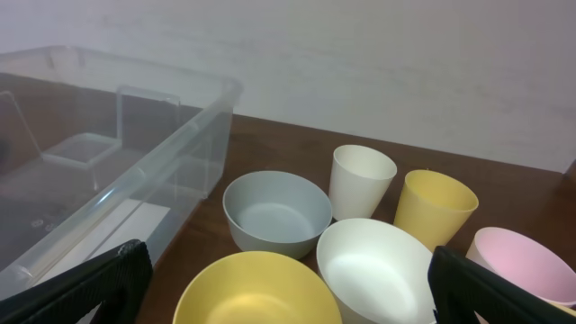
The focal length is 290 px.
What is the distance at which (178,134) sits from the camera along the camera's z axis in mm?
234

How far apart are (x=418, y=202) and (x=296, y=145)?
0.911 feet

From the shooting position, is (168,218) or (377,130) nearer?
(168,218)

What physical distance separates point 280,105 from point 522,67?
448 mm

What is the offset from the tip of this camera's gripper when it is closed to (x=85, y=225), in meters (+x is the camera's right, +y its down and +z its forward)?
(-0.099, -0.003, 0.048)

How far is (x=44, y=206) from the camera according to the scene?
1.059ft

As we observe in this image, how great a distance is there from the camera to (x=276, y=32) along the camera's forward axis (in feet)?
1.753

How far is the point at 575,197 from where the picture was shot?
1.725 ft

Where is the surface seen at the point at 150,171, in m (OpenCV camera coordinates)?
(-0.089, 0.007, 0.193)

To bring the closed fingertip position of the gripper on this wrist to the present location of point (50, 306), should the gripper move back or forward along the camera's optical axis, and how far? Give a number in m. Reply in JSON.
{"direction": "back", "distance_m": 0.037}

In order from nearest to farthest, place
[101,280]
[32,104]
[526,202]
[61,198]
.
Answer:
[101,280], [61,198], [32,104], [526,202]

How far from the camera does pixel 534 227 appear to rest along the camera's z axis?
0.429m

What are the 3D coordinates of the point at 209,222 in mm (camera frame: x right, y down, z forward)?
(-89, 73, 343)

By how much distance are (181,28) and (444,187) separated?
517 millimetres

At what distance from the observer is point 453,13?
49.1 cm

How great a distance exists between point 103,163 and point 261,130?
0.278 meters

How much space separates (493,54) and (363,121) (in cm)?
25.3

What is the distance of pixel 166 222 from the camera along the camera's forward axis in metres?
0.272

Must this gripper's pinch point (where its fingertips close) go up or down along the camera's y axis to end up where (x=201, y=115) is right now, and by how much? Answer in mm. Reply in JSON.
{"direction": "up", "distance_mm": 77}

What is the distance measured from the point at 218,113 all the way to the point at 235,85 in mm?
88

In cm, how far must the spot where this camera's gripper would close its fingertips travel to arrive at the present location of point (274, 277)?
17.7

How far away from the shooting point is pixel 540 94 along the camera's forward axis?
0.539 metres

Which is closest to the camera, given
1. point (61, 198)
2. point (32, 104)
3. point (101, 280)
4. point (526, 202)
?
point (101, 280)

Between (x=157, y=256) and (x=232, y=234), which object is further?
(x=232, y=234)

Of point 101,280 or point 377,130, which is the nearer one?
point 101,280

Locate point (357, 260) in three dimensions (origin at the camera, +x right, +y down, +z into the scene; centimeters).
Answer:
(7.9, 10.9, 31.9)

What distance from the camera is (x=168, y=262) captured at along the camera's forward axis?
0.289 m
